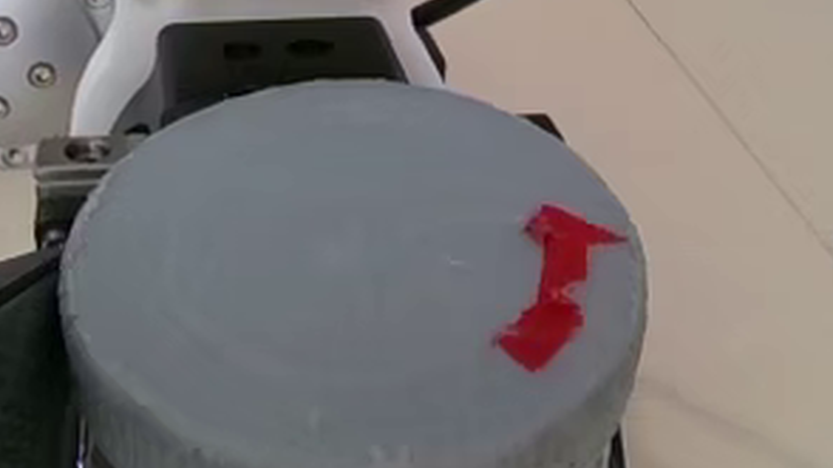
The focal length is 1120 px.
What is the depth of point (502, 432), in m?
0.076
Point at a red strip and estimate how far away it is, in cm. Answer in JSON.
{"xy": [548, 327], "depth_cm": 8.3}
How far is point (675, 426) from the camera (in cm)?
33.3
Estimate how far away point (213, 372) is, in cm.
7.9
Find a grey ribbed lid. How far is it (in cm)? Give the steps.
Position in the image: (296, 279)
Edge pixels: (63, 316), (644, 316)
Size in the image = 644 − 63 = 581 px
Actual size ≈ 4.4 cm
Depth = focal length × actual size ÷ size in the image = 1120 × 4.4 ÷ 581 = 8.5 cm
